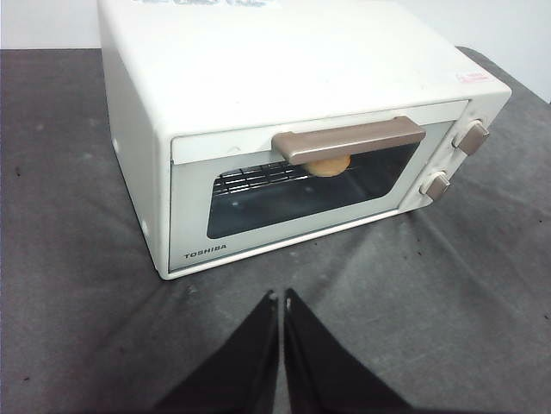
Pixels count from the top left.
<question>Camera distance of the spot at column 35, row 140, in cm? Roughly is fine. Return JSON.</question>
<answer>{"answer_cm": 48}</answer>
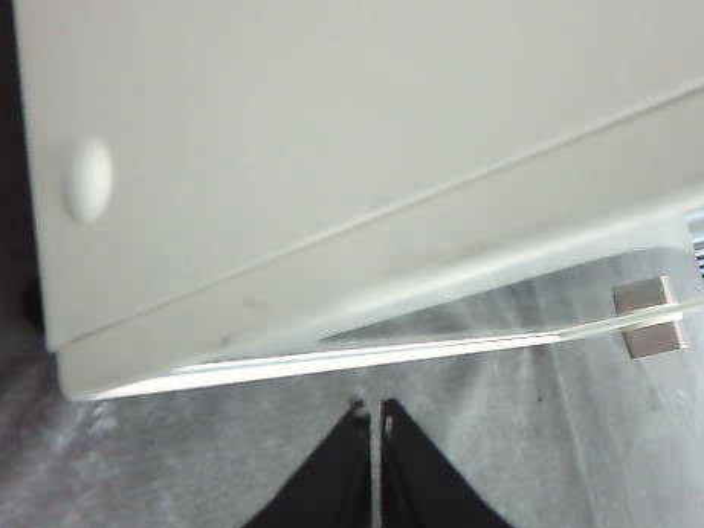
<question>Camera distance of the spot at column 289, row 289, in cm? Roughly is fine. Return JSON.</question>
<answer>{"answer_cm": 12}</answer>
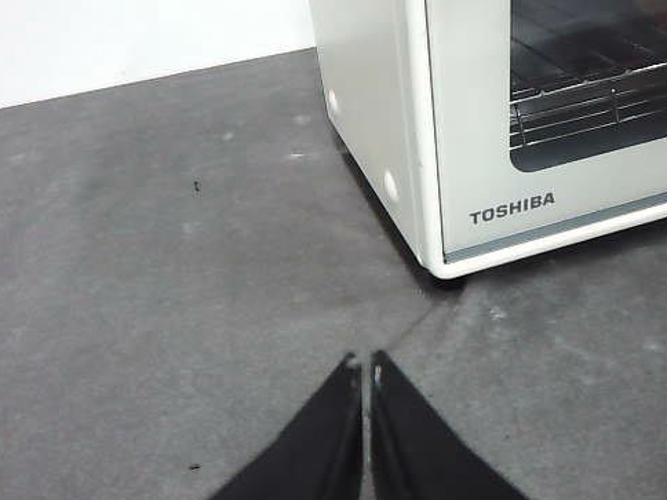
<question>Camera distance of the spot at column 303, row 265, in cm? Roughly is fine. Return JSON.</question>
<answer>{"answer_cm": 35}</answer>
